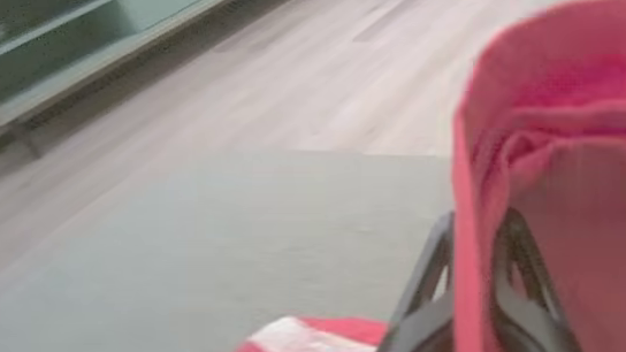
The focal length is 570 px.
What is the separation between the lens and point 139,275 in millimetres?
418

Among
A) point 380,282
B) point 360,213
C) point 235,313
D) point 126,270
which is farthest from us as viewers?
point 126,270

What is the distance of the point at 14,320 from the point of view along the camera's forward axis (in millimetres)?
450

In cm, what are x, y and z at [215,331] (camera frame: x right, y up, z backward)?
(-4.9, -8.3, -32.3)

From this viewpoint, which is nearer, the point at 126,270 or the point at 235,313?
the point at 235,313

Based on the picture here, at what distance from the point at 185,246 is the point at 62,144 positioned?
187.0 centimetres

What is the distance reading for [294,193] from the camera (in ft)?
1.41

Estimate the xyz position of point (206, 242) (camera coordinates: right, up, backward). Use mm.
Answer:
(-69, -45, -417)

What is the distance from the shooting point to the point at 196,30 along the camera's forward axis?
9.374ft

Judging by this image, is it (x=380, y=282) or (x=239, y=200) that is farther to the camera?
(x=239, y=200)

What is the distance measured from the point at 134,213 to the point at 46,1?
1919mm

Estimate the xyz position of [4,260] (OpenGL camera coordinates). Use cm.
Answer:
(-69.4, -19.8, -153.9)

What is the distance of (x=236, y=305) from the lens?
0.34 meters

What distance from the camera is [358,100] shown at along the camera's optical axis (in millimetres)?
1489

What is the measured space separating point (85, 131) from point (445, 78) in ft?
4.30

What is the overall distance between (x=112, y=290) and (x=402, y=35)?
1509 millimetres

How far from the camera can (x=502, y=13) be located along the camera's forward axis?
161.2 cm

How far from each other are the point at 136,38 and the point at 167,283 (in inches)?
81.10

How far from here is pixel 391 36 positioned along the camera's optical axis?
1812mm

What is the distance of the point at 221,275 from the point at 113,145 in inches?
64.94

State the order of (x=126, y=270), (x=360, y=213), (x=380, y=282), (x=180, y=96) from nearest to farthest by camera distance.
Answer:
(x=380, y=282), (x=360, y=213), (x=126, y=270), (x=180, y=96)

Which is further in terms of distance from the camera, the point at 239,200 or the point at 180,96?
the point at 180,96

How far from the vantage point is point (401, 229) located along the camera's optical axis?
332 millimetres
